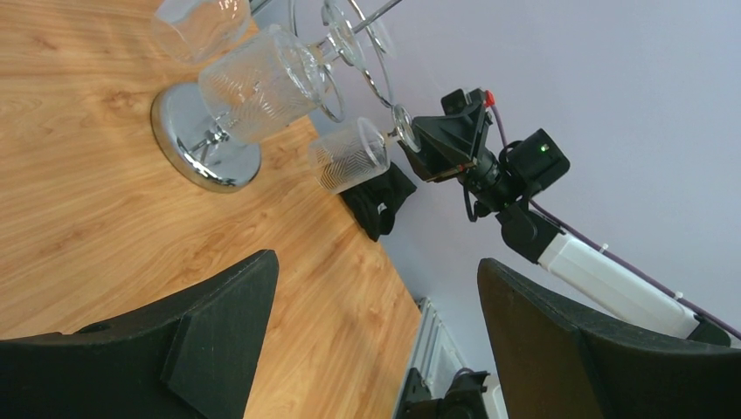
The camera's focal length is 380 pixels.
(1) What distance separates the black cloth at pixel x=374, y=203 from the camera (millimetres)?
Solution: The camera is 712mm from the black cloth at pixel x=374, y=203.
